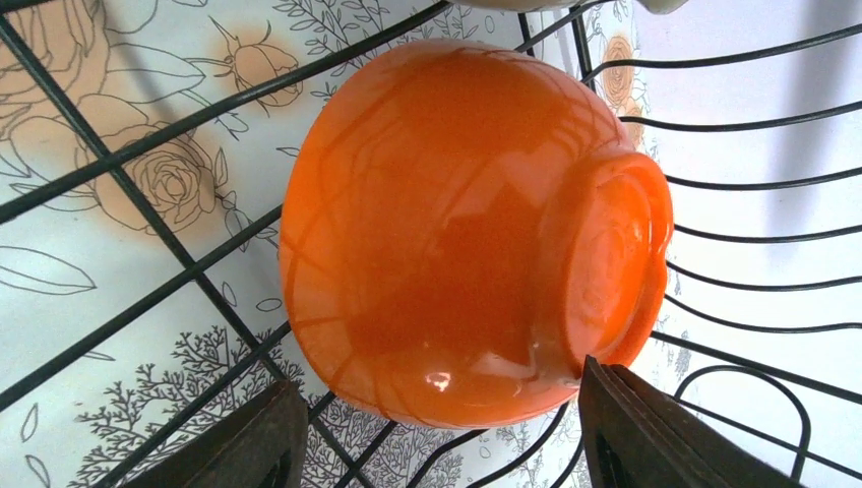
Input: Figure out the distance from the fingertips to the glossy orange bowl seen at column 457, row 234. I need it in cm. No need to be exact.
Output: My estimate: 4 cm.
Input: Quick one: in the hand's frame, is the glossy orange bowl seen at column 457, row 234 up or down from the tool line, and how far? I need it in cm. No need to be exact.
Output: It's 4 cm up.
